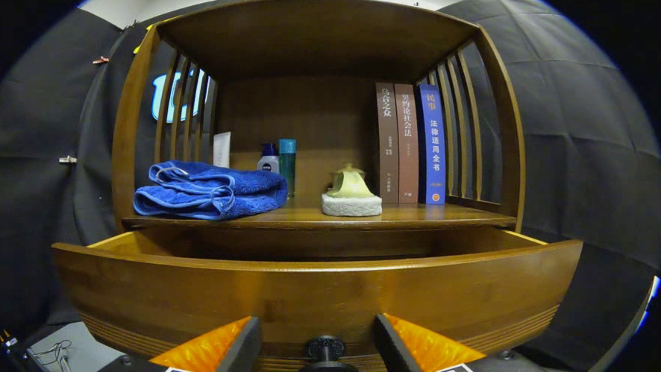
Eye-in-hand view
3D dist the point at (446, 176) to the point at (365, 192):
24.6 cm
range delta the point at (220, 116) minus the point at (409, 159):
14.5 cm
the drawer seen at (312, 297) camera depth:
13.1 cm
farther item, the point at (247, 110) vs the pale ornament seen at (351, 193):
The point at (247, 110)
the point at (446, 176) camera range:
44.5 cm
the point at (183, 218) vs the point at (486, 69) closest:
The point at (183, 218)
